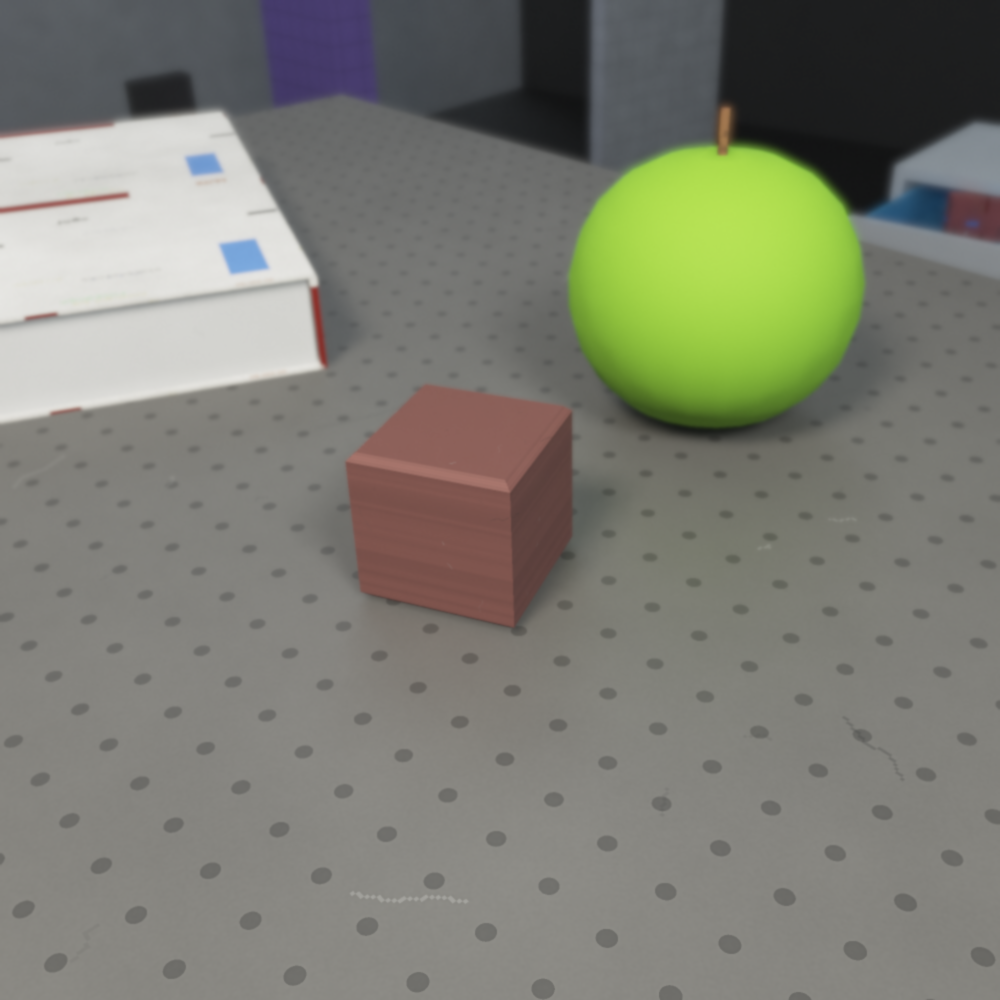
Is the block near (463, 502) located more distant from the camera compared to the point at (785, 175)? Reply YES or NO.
NO

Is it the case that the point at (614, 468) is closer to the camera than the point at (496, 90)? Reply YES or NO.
YES

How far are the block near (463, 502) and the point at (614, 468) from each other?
approx 7.1 centimeters

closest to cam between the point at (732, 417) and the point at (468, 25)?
The point at (732, 417) is closest.

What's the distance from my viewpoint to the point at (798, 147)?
352.5 centimeters from the camera.

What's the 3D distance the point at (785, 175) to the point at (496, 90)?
approx 422.5 centimeters

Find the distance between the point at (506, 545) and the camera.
The point at (506, 545) sits about 20.8 centimeters away.

